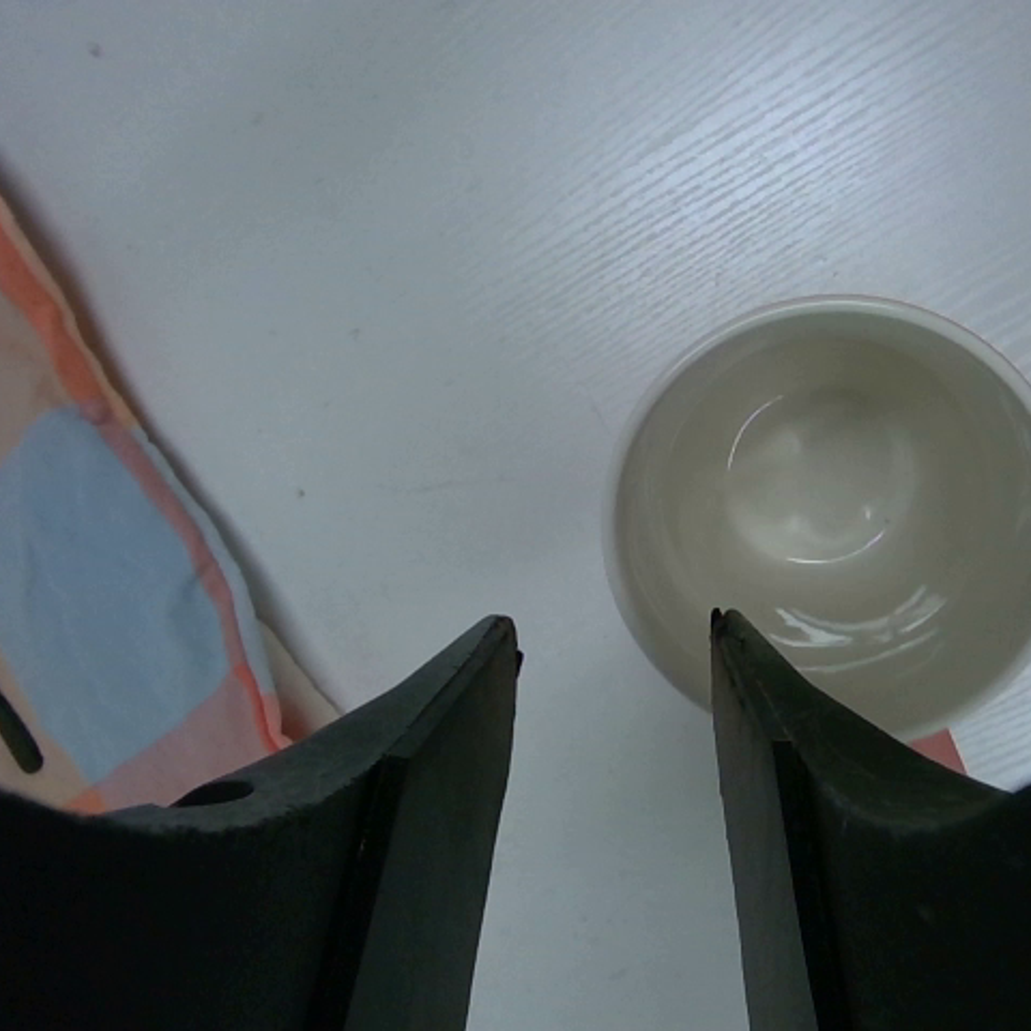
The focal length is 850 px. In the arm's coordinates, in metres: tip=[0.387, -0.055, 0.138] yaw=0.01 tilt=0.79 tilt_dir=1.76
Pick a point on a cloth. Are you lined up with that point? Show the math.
Cloth: pixel (106, 628)
Spot straight below the gripper: (693, 549)
Offset right in the image ≈ -0.192 m
Offset up in the image ≈ -0.026 m
Image right, in the arm's axes = (cos(yaw), sin(yaw)) = (cos(0.01), sin(0.01)) = (1.000, 0.010)
Image up, in the arm's axes = (-sin(yaw), cos(yaw)) = (-0.010, 1.000)
Move = offset right · image right + offset up · image up = -0.192 · (1.000, 0.010) + (-0.026) · (-0.010, 1.000) = (-0.192, -0.028) m
Target = tip + move = (0.387, -0.055) + (-0.192, -0.028) = (0.195, -0.083) m
Distance to move = √((-0.192)² + (-0.028)²) = 0.194 m
Lined up (within 0.02 m)? 0.194 ≥ 0.02, so no
